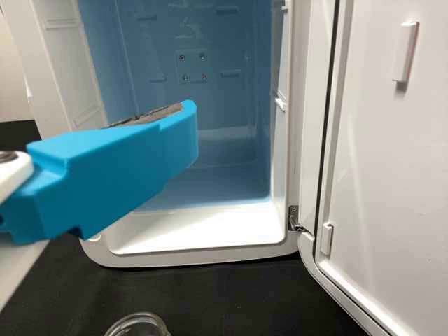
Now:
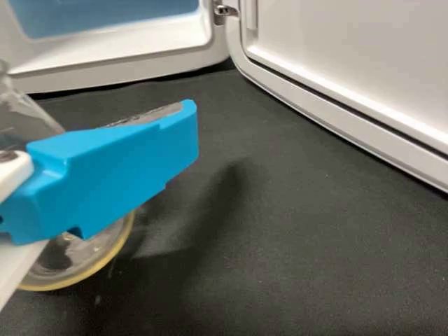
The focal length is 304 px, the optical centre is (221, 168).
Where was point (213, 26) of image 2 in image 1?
[287, 231]
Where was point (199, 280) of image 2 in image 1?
out of view
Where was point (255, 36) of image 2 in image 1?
[328, 257]
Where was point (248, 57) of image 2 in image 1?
[320, 270]
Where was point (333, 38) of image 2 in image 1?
[406, 303]
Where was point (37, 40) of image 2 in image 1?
[137, 214]
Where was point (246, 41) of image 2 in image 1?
[319, 258]
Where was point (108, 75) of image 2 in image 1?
[194, 258]
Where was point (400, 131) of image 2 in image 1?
out of view
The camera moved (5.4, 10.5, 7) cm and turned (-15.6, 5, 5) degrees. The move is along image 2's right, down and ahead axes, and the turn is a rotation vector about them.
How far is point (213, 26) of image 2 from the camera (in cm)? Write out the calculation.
Match in image 1: (287, 231)
Lens distortion: small
With the camera's turn undone = (287, 231) rotated by (15.6, -5, -5) degrees = (260, 142)
Disparity in y = 142 - 26 = 116 px
Pixels from centre = 142 - 168 = -26 px
Depth = (focal length · move down - pixels from centre · move ahead) / disparity = (304 · 10.5 - (-26) · 7) / 116 = (3192 - (-182)) / 116 = 3374 / 116 = 29.1 cm
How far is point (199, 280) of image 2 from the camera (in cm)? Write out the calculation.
Match in image 1: out of view, so can't triangulate
Depth ≈ 16.6 cm
